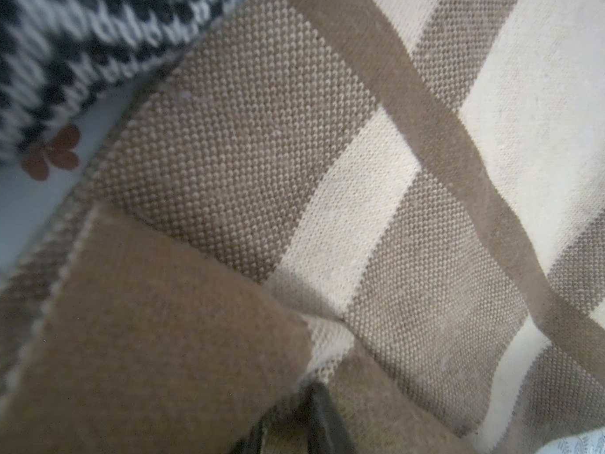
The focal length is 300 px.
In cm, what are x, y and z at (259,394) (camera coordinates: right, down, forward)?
(-1.0, 3.6, 6.7)

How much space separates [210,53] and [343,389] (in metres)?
0.107

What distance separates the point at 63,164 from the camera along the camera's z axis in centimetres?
7.6

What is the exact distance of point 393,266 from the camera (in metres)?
0.109

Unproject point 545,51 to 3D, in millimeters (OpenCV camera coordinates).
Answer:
(95, -64, 121)

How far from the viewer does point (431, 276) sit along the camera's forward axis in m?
0.116

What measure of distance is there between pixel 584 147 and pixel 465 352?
106 mm

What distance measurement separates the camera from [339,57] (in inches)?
3.47

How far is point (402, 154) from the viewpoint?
101 mm

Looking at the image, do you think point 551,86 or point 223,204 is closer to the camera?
point 223,204

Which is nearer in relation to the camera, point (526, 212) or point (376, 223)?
point (376, 223)

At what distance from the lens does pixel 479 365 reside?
143 millimetres

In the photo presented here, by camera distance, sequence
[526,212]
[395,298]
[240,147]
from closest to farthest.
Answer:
[240,147], [395,298], [526,212]

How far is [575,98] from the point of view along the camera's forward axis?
134mm

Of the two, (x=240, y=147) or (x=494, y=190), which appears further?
(x=494, y=190)

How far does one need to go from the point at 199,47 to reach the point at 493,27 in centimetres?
10.1

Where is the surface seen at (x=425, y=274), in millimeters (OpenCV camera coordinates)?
(47, 17, 114)

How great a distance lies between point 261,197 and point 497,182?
0.328ft

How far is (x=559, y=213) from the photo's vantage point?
0.149 meters

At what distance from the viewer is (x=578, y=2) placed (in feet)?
0.411

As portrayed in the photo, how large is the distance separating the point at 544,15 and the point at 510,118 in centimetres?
3.7

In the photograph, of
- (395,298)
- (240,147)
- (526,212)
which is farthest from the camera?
(526,212)

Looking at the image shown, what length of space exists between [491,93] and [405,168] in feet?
0.150
